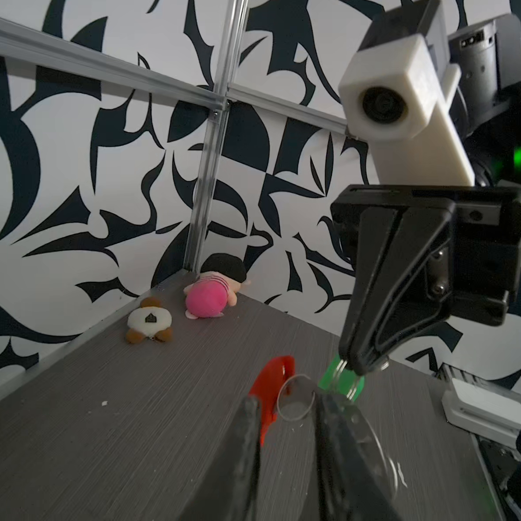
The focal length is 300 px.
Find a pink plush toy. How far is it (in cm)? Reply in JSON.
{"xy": [215, 287], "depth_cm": 64.8}
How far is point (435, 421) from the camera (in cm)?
58.9
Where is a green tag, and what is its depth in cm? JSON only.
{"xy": [351, 382], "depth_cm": 13.4}
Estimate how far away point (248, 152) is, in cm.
75.5
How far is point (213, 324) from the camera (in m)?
0.651
